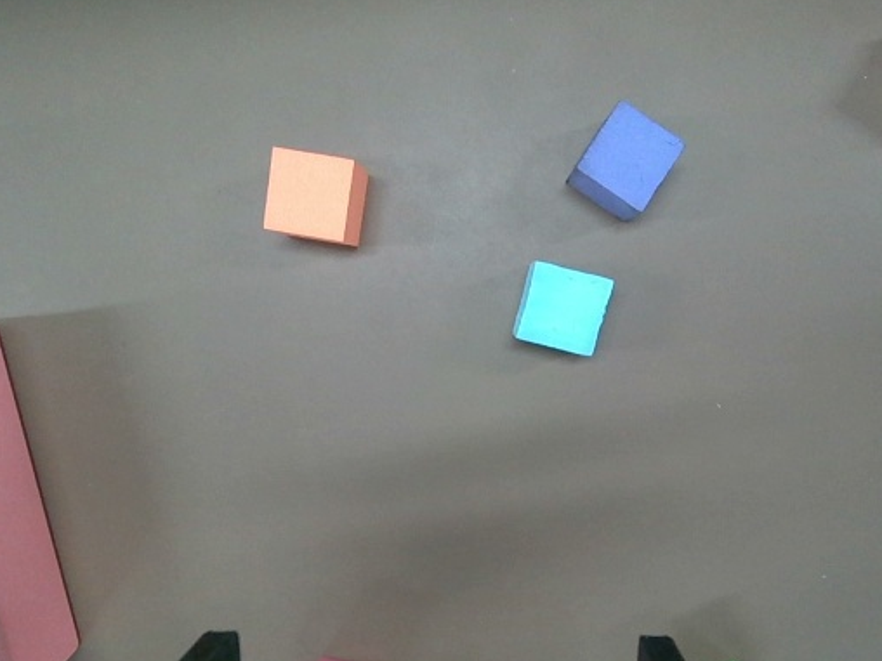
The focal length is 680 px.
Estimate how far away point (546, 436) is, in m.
0.575
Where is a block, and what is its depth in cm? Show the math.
Pixel: (620, 172)
Opposite edges: (592, 140), (660, 185)
Size in pixels = √((660 − 592)² + (185 − 140)²) = 82 px
Real size ≈ 5.9 cm
Distance from the camera = focal length × real size ÷ size in pixels = 680 × 5.9 ÷ 82 = 48.9 cm
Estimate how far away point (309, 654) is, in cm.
60.2
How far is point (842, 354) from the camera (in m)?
0.568
